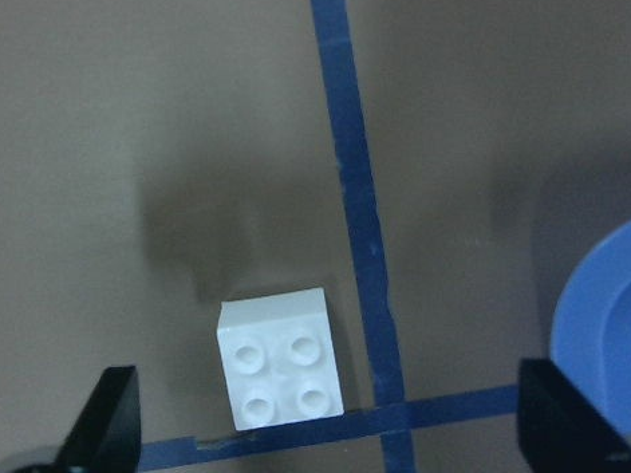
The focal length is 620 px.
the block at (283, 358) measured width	3.2 cm
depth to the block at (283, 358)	17.7 cm
